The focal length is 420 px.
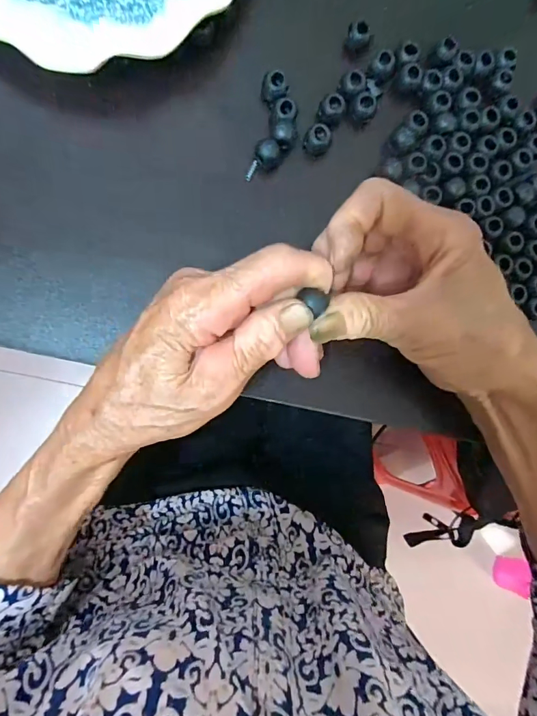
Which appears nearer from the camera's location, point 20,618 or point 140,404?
point 140,404

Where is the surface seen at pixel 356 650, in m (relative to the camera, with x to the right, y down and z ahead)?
(0.047, 0.154, 0.219)

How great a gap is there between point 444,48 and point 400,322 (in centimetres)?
18.8

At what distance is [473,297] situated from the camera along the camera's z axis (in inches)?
7.52

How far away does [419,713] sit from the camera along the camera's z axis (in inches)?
7.69

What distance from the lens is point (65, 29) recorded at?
21.8 cm

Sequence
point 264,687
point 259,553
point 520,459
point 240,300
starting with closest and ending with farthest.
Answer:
point 240,300 → point 264,687 → point 520,459 → point 259,553

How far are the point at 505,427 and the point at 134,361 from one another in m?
0.195

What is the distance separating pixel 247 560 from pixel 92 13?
1.194ft

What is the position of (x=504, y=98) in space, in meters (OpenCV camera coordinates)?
(0.146, -0.161, 0.258)

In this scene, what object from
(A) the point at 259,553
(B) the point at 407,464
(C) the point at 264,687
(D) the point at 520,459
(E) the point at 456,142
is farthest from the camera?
(B) the point at 407,464

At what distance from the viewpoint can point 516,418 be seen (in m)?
0.219

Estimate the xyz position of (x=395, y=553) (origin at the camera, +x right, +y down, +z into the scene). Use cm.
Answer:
(21.5, 33.0, 70.2)

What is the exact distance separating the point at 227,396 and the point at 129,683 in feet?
0.446

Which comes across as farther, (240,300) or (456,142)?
(456,142)

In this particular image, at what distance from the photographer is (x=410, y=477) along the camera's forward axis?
900mm

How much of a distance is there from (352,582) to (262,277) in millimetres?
255

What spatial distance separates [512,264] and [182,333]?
0.684 ft

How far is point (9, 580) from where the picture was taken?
0.226 metres

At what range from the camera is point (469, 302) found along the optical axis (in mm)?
190

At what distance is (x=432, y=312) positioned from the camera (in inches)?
7.50

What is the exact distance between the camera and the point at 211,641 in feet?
0.691
